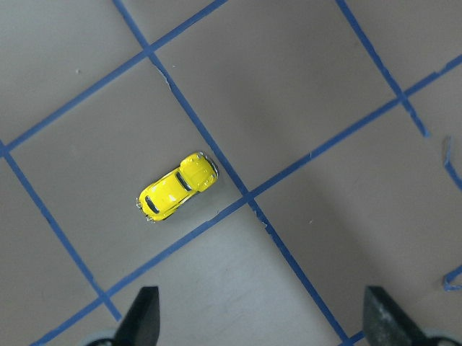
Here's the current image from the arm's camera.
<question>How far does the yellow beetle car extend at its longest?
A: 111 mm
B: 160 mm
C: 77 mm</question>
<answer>A</answer>
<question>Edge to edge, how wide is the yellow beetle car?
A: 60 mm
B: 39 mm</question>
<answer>B</answer>
